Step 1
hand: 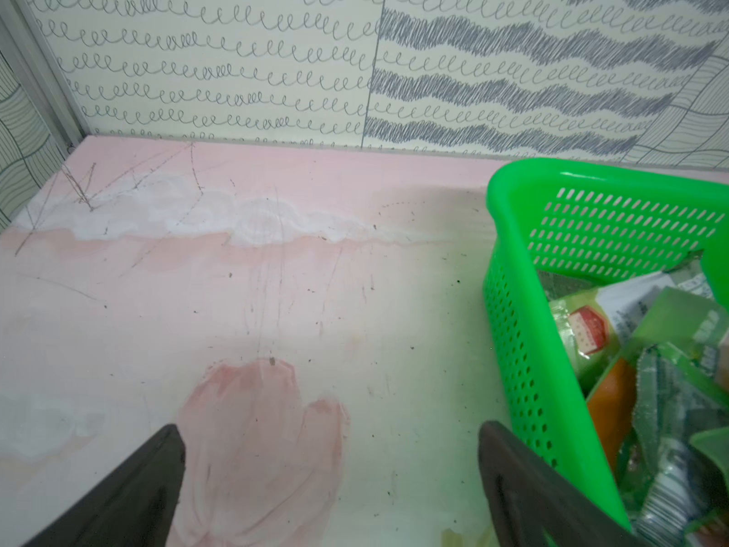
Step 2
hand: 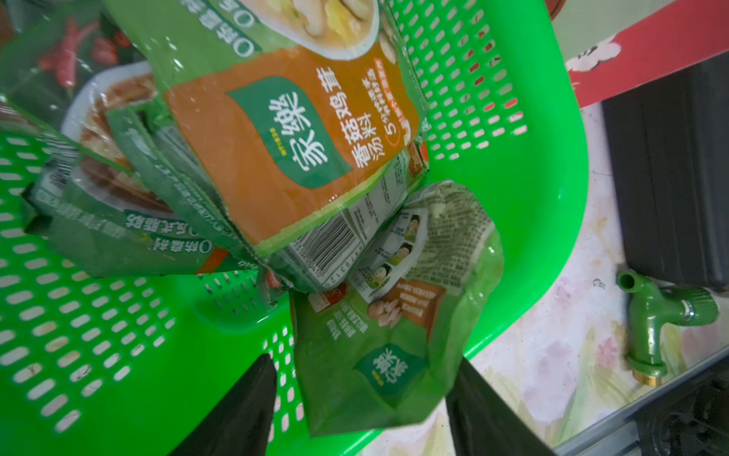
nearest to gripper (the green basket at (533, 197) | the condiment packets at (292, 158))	The condiment packets.
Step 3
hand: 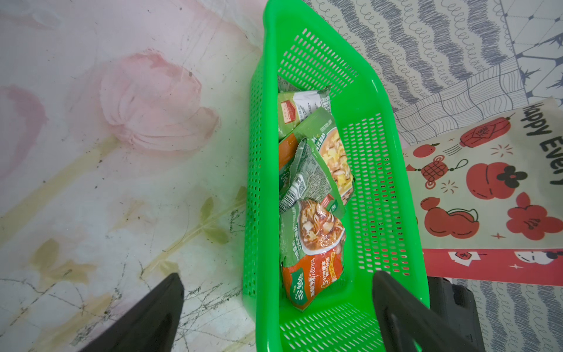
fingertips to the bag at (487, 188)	337 millimeters.
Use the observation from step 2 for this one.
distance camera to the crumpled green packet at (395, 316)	108 millimeters.
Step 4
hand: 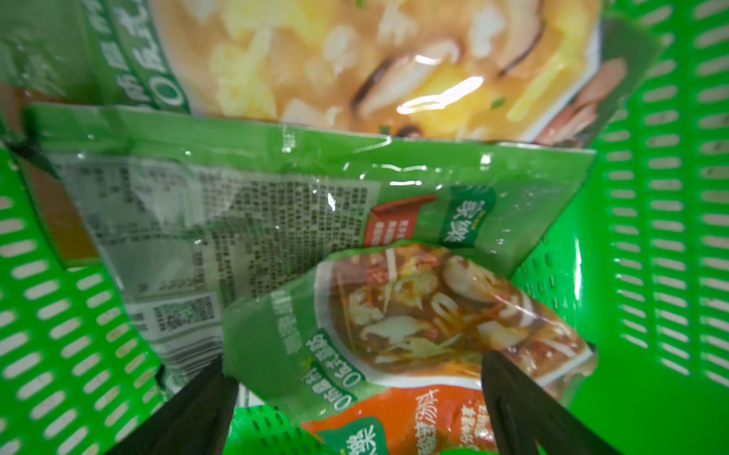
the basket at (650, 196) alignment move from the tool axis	Right 117 millimeters, up 50 millimeters.
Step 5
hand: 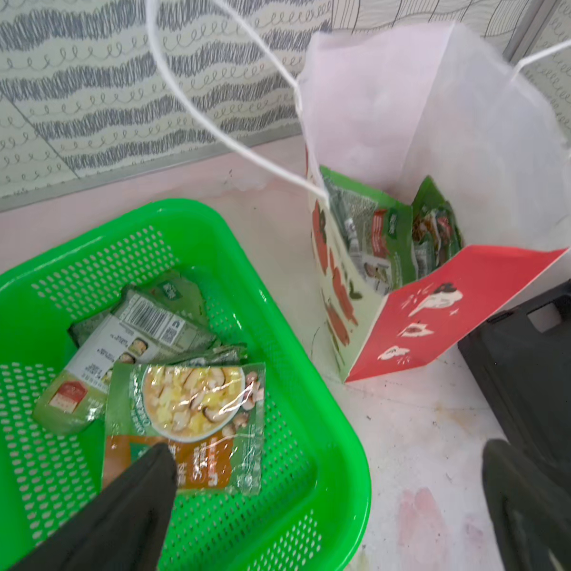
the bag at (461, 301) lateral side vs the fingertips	Right.
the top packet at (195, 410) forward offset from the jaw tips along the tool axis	172 millimeters.
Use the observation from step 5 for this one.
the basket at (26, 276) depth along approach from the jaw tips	224 millimeters.
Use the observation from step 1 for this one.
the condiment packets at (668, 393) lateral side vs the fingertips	Right.
